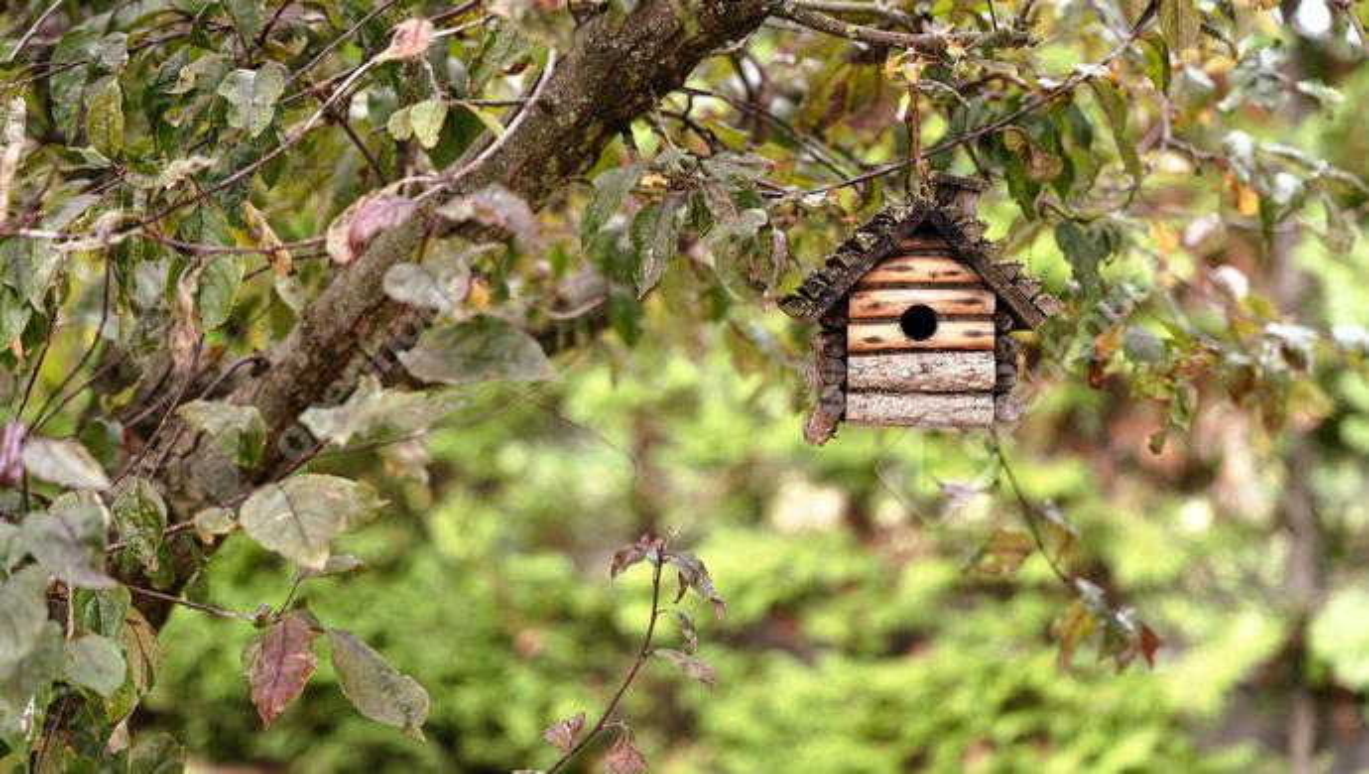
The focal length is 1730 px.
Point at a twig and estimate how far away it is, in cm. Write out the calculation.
Location: (187, 604)
Edges: (124, 586), (254, 620)
Size in pixels = √((254 − 124)² + (620 − 586)²) = 134 px
True size ≈ 7.8 cm
Depth = focal length × true size ÷ size in pixels = 1730 × 7.8 ÷ 134 = 100.7 cm
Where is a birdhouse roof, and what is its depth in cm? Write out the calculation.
Location: (887, 245)
Edges: (784, 296), (1058, 300)
Size in pixels = √((1058 − 784)² + (300 − 296)²) = 274 px
True size ≈ 16.2 cm
Depth = focal length × true size ÷ size in pixels = 1730 × 16.2 ÷ 274 = 102.3 cm
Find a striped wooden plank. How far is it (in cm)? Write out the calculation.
Location: (919, 296)
Edges: (852, 302), (993, 300)
Size in pixels = √((993 − 852)² + (302 − 300)²) = 141 px
True size ≈ 8.5 cm
Depth = focal length × true size ÷ size in pixels = 1730 × 8.5 ÷ 141 = 104.3 cm
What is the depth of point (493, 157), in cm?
106.3
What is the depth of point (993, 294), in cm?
104.1
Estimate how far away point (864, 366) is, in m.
1.05
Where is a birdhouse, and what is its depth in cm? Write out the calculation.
Location: (917, 320)
Edges: (816, 445), (985, 185)
Size in pixels = √((985 − 816)² + (445 − 185)²) = 310 px
True size ≈ 18.7 cm
Depth = focal length × true size ÷ size in pixels = 1730 × 18.7 ÷ 310 = 104.4 cm
